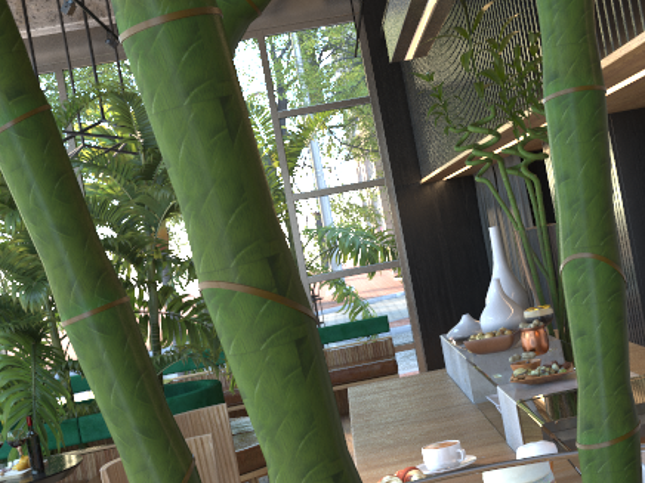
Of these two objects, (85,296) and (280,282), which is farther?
(85,296)

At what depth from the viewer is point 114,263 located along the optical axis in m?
9.18

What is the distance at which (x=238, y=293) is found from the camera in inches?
10.8

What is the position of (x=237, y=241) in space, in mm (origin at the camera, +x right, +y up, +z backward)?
(-17, 0, -274)

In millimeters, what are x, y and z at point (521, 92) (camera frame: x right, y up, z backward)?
(642, 483, -4194)

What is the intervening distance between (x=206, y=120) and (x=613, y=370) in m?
0.19

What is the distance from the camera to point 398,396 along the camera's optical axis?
4.79m

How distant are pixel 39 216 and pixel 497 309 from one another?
4.01 m

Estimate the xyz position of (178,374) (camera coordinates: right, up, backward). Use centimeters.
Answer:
(-136, -127, -1286)

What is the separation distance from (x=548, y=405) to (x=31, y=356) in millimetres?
7174

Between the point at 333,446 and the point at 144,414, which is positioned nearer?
the point at 333,446

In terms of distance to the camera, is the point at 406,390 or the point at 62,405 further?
the point at 62,405

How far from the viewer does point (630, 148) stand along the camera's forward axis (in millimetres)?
6473

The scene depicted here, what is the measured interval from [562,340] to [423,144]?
24.2 feet

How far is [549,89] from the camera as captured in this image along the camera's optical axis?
0.42 meters

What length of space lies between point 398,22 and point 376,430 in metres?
1.38

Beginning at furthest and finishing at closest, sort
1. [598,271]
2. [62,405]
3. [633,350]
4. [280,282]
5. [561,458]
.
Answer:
1. [62,405]
2. [633,350]
3. [561,458]
4. [598,271]
5. [280,282]

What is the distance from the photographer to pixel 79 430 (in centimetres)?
850

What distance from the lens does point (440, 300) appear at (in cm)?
1261

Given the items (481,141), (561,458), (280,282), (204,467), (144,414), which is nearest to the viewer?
(280,282)

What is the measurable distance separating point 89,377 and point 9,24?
104 mm

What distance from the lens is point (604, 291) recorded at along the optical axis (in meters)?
0.41

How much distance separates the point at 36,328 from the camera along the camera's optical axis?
9.01 metres
